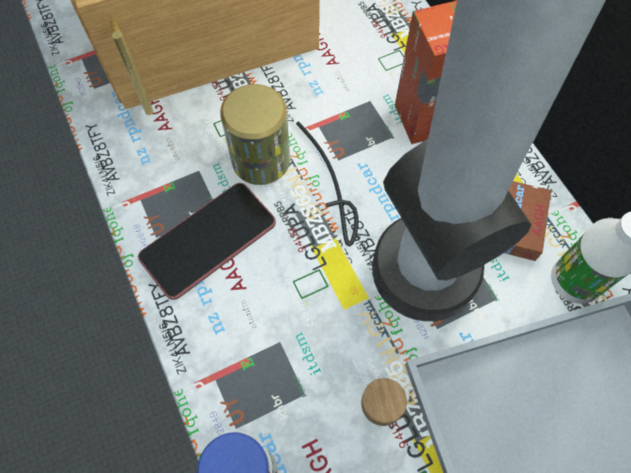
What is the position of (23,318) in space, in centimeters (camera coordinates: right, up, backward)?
(-70.1, -19.7, -145.3)

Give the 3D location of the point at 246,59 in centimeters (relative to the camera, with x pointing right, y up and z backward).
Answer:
(-9.1, 23.4, -80.1)

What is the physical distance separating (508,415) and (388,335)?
14.9 centimetres

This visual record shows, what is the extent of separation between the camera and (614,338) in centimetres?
66.8

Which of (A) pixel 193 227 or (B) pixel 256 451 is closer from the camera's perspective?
(B) pixel 256 451

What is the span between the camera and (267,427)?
63.3 cm

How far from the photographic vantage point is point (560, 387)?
647 millimetres

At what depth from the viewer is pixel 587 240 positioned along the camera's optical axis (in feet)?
2.00

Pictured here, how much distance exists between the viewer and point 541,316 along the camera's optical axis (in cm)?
68.2

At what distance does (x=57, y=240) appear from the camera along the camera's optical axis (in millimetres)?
1538

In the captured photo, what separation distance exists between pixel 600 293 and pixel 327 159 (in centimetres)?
35.1

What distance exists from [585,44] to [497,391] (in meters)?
0.63

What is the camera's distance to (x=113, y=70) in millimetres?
729

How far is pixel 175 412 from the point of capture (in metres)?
1.36

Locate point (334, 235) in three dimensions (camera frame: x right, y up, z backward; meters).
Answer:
(0.023, 0.002, -0.724)

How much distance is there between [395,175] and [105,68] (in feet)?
1.36

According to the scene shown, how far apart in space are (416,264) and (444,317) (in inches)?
3.61

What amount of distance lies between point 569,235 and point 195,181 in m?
0.46

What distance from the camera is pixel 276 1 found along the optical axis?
28.81 inches
